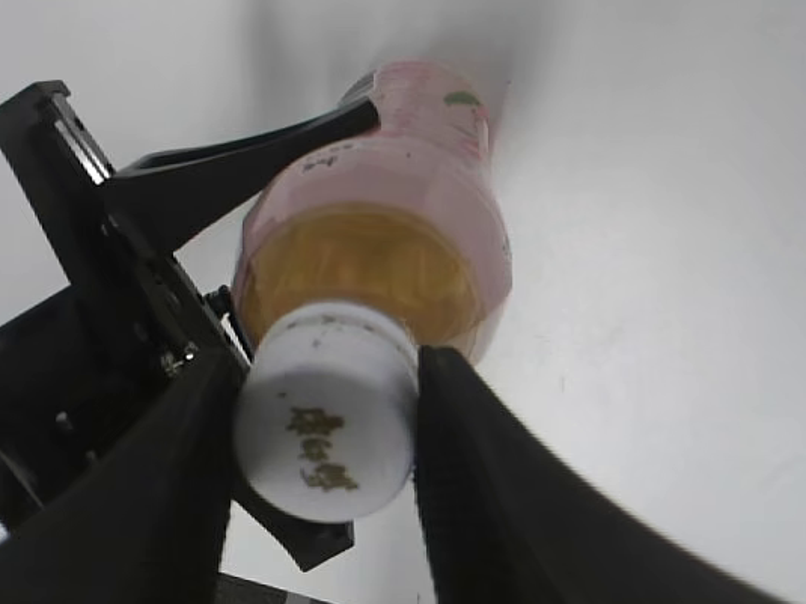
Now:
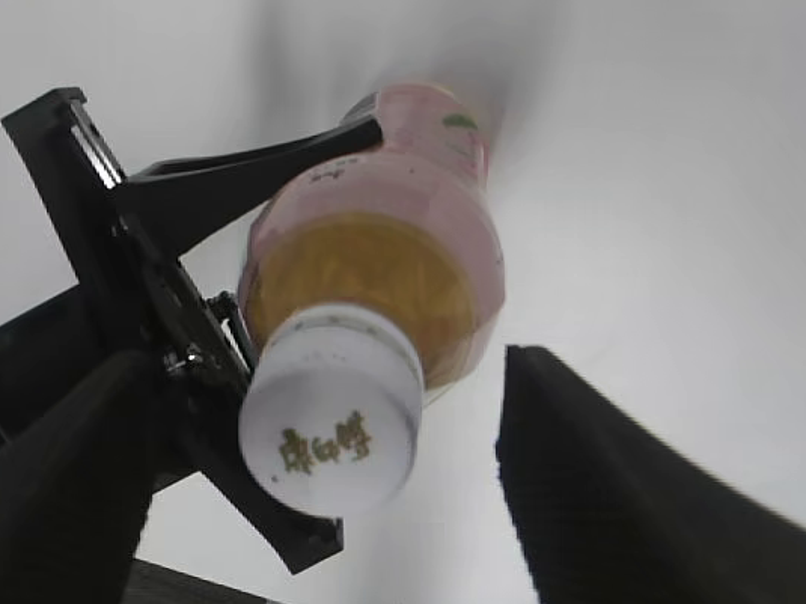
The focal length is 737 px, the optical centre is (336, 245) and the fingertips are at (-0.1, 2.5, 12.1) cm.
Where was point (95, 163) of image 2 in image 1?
[82, 158]
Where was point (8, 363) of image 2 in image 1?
out of view
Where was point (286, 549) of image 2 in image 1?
[295, 550]
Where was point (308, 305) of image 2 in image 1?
[301, 303]
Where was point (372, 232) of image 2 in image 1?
[368, 223]
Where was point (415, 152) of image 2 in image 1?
[413, 135]
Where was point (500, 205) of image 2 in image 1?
[510, 179]
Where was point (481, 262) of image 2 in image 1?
[485, 249]
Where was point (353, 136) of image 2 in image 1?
[348, 119]
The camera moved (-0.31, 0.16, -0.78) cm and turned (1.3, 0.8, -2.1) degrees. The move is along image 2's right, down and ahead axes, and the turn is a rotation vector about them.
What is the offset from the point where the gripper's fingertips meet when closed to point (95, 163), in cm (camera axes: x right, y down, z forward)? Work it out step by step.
Match in image 1: (82, 158)
Lens distortion: small
Corrected for the turn = (82, 158) rotated by (-1.3, -0.8, 2.1) degrees = (74, 165)
Shift in x = 74 − 95 = -21 px
Pixels from centre = 74 − 336 = -262 px
Depth = (focal length × move right − pixels from centre × move ahead) ÷ shift = (737 × (-0.31) − (-262) × (-0.78)) ÷ (-21) = (-228.47 − 204.36) ÷ (-21) = -432.83 ÷ (-21) = 20.6 cm
Right of the camera = (x − centre x) × depth ÷ focal length = (95 − 336) × 20.6 ÷ 737 = -6.7 cm
Down from the camera = (y − centre y) × depth ÷ focal length = (163 − 245) × 20.6 ÷ 737 = -2.3 cm
Offset = (right, down, depth) − fingertips = (-6.7, -2.3, 20.6) − (-0.1, 2.5, 12.1) = (-6.6, -4.8, 8.5) cm
Between the fingers? no
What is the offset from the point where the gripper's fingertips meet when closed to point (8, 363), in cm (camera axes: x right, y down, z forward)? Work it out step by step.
Match in image 1: out of view, so can't triangulate
Depth ≈ 19.3 cm
Right of the camera = (x − centre x) × depth ÷ focal length = (8 − 336) × 19.3 ÷ 737 = -8.6 cm
Down from the camera = (y − centre y) × depth ÷ focal length = (363 − 245) × 19.3 ÷ 737 = 3.1 cm
Offset = (right, down, depth) − fingertips = (-8.6, 3.1, 19.3) − (-0.1, 2.5, 12.1) = (-8.5, 0.6, 7.2) cm
Between the fingers? no
